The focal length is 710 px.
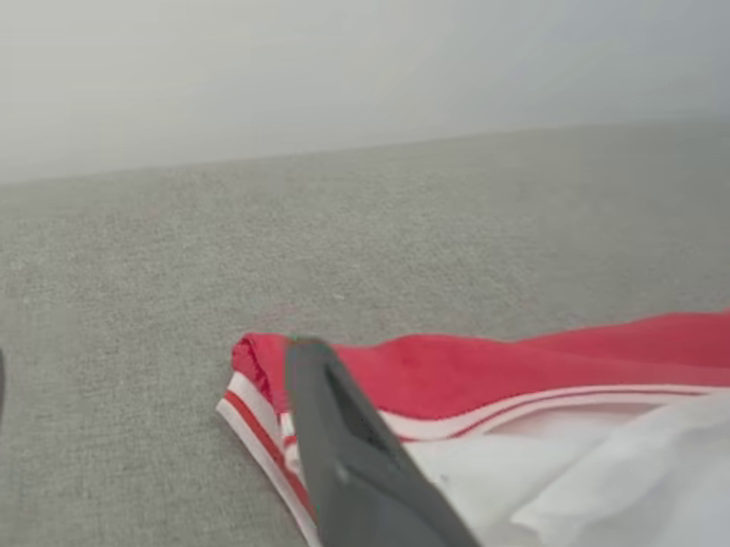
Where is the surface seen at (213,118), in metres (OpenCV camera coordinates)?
(-0.121, -0.127, 0.571)

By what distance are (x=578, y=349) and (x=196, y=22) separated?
391 mm

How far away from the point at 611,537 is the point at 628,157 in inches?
12.12

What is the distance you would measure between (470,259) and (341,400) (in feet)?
0.786

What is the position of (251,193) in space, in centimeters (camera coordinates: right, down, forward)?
(-6.0, -4.3, 38.0)

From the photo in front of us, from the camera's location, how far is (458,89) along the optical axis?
64.6 cm

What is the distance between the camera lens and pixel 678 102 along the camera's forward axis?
741 millimetres

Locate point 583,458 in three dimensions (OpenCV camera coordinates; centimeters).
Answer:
(4.8, 4.3, 18.0)

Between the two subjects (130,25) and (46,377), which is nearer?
(46,377)

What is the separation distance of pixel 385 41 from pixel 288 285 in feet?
1.169

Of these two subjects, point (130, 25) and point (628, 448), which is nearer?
point (628, 448)

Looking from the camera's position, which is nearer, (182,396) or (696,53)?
(182,396)

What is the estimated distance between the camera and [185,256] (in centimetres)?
31.4

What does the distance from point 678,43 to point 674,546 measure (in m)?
0.630

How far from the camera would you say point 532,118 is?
689mm

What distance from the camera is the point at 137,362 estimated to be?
0.252 m

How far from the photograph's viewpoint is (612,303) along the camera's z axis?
31.1cm

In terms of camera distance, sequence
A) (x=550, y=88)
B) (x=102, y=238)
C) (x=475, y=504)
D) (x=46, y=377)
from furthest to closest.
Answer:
(x=550, y=88)
(x=102, y=238)
(x=46, y=377)
(x=475, y=504)

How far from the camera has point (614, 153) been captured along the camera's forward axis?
442 mm

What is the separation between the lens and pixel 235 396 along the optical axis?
0.231 m

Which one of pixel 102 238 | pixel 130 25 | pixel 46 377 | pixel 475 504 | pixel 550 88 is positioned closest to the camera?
pixel 475 504

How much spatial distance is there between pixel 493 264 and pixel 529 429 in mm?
132

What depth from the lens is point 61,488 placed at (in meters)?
0.204
